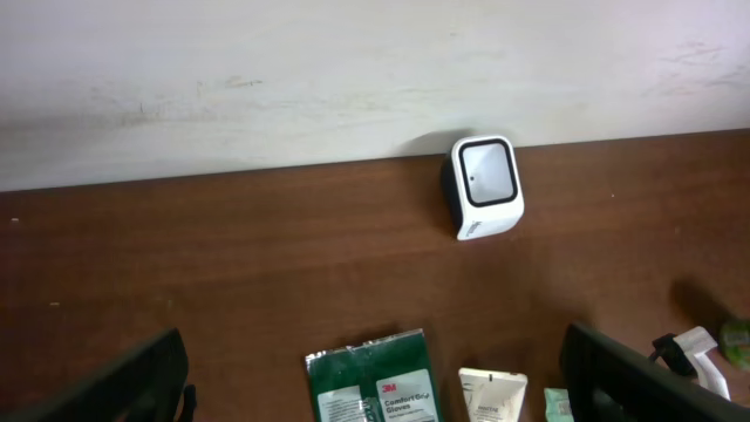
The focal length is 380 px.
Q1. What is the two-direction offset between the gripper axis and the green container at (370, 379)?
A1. Left by 0.8 centimetres, down by 29.2 centimetres.

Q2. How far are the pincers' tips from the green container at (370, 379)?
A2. ~37.6 centimetres.

